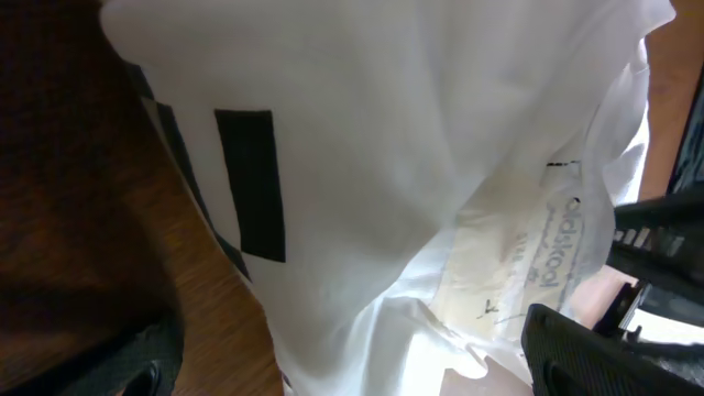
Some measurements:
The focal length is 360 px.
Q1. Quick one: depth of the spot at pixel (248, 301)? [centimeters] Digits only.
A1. 11.3

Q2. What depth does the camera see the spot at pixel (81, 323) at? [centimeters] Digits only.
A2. 8.4

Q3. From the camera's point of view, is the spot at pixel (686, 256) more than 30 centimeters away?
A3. no

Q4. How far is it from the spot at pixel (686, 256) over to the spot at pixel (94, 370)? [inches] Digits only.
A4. 8.3

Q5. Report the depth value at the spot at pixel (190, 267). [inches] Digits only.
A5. 3.9

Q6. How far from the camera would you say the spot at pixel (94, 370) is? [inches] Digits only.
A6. 2.6

